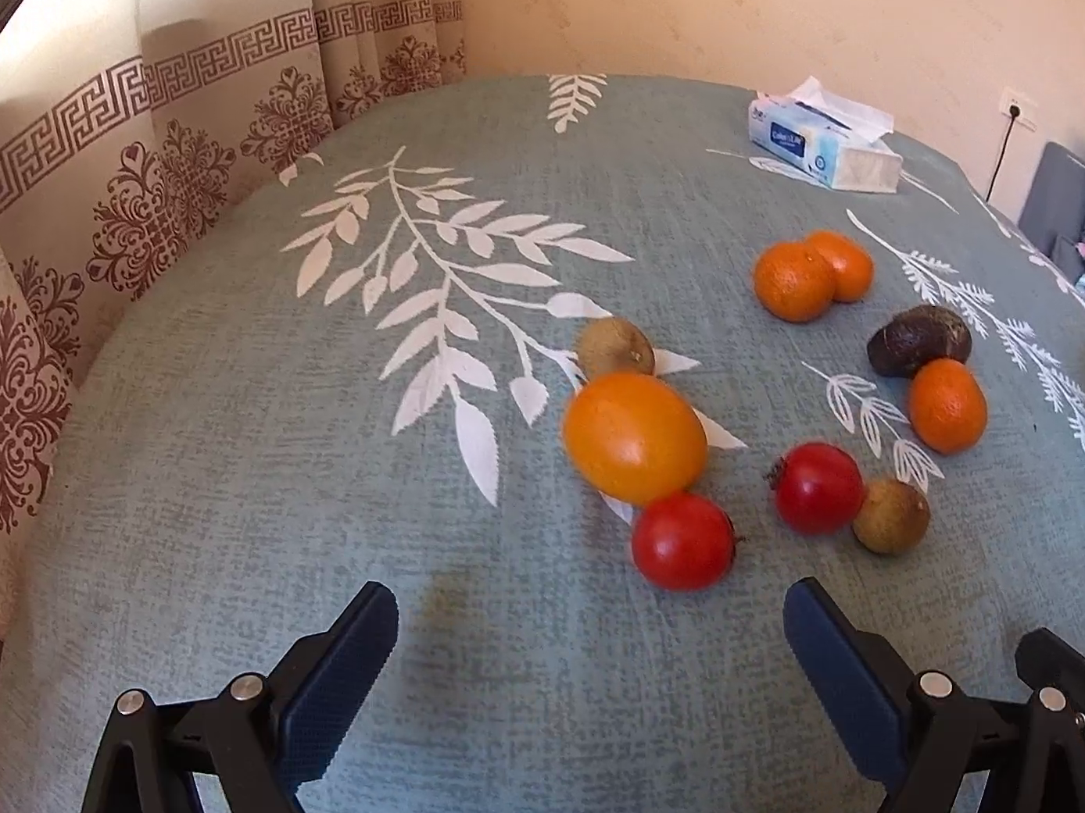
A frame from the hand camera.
Q: Suppose the left side of the image were blacked out. Would the tissue box near (787,127) be hidden?
A: no
Q: Which way should the gripper drift, right or left, to steer clear of the brown fruit near (896,515)?
A: left
Q: To move the brown fruit near (896,515) off the picture by the shortest route, should it be slid right or left?
A: right
